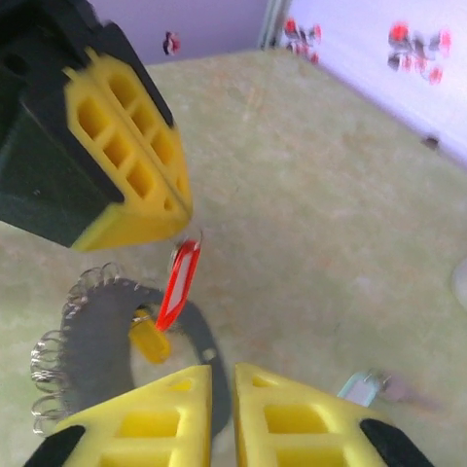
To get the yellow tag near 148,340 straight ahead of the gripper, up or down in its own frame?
down

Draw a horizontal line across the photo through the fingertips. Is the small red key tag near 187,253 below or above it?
above

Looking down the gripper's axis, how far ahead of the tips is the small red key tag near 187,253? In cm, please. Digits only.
6.8

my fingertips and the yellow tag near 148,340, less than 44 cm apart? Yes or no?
yes

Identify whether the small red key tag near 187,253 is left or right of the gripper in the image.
left

